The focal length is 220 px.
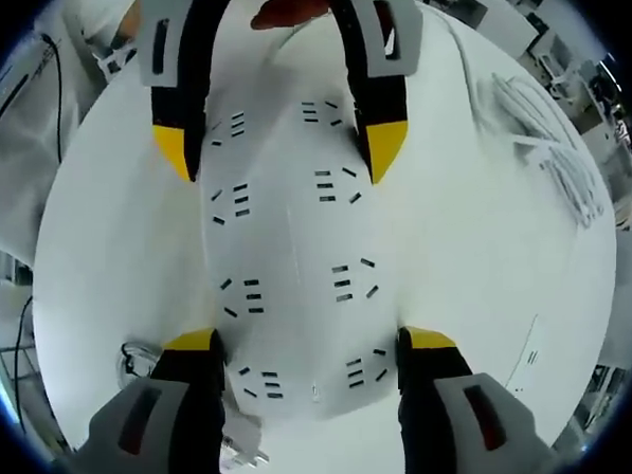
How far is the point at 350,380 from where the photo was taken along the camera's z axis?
0.311 feet

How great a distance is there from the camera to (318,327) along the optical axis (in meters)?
0.096

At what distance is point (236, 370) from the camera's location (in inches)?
3.73

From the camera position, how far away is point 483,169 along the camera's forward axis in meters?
0.141

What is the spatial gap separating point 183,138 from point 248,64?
122mm

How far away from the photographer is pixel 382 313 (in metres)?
0.103

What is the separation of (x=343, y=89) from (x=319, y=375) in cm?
18.9

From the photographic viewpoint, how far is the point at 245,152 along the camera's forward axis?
0.106 m

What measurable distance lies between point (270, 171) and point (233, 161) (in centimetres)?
2.2

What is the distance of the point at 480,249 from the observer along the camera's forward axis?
132 mm

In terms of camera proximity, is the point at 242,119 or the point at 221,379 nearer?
the point at 221,379

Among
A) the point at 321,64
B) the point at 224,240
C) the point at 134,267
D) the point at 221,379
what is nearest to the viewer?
the point at 221,379

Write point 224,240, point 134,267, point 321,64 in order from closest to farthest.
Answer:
point 224,240
point 134,267
point 321,64

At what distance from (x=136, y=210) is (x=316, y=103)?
15.1 cm

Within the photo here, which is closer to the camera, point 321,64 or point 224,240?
point 224,240

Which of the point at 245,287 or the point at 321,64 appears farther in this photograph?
the point at 321,64

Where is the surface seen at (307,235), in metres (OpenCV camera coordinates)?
(-0.004, -0.001, 0.101)

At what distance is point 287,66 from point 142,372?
27.4 cm

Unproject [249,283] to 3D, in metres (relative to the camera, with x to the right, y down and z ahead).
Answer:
(-0.031, 0.021, 0.099)

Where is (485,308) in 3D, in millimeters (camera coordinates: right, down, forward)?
(127, 53, 126)

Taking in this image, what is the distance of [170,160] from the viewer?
0.101 m

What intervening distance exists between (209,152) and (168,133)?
26mm

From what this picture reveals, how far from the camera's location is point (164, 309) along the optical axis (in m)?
0.121
